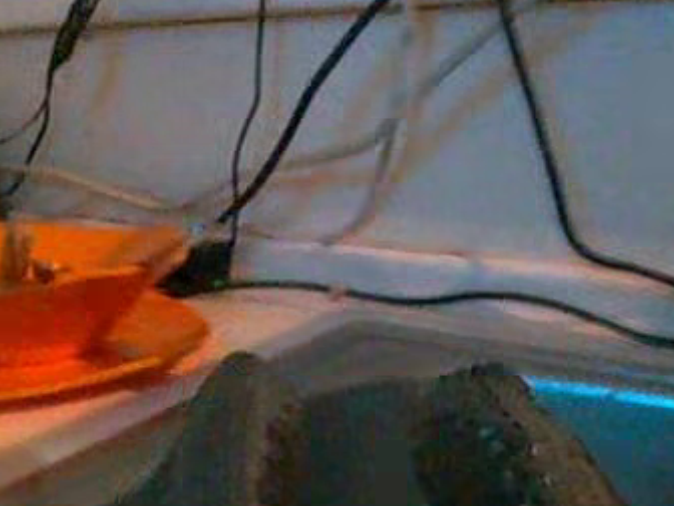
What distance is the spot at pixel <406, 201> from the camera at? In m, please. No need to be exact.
The depth is 0.55 m.
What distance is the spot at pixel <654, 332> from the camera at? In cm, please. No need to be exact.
It's about 46 cm away.
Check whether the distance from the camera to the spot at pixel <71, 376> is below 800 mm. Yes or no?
yes
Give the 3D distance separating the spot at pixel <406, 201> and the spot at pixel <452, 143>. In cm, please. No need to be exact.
roughly 5 cm
